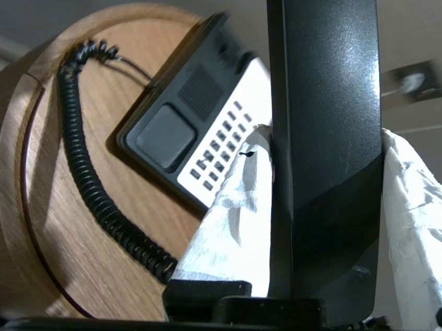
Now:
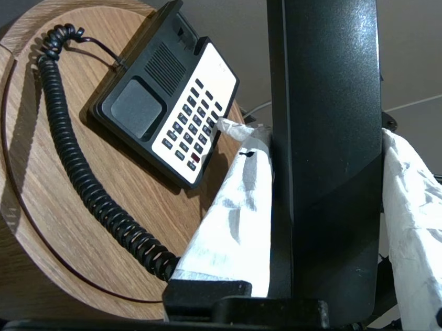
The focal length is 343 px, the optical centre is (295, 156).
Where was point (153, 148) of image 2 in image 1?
[179, 179]
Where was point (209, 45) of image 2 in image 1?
[254, 62]
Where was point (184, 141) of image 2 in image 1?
[215, 170]
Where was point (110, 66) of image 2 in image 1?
[145, 87]
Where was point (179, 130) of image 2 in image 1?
[210, 158]
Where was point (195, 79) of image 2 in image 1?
[233, 101]
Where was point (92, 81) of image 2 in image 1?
[123, 105]
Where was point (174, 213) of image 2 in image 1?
hidden
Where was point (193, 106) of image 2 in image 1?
[228, 131]
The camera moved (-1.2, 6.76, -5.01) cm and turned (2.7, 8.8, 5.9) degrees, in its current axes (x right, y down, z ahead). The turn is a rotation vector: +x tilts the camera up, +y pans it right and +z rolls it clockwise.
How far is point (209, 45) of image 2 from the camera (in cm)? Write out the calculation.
In image 1: (254, 62)
Lens distortion: small
With the camera's turn undone = (254, 62) rotated by (-2.7, -8.8, -5.9) degrees = (191, 84)
Shift in y = 84 − 45 = 39 px
Pixels from centre = 84 − 156 = -72 px
Depth = (focal length × move down − pixels from centre × move ahead) / shift = (343 × 6.76 − (-72) × (-5.01)) / 39 = (2318.68 − 360.72) / 39 = 1957.96 / 39 = 50.2 cm
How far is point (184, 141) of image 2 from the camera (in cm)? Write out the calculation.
In image 1: (215, 170)
Lens distortion: small
With the camera's turn undone = (215, 170) rotated by (-2.7, -8.8, -5.9) degrees = (159, 199)
Shift in y = 199 − 141 = 58 px
Pixels from centre = 199 − 156 = 43 px
Depth = (focal length × move down − pixels from centre × move ahead) / shift = (343 × 6.76 − 43 × (-5.01)) / 58 = (2318.68 − (-215.43)) / 58 = 2534.11 / 58 = 43.7 cm
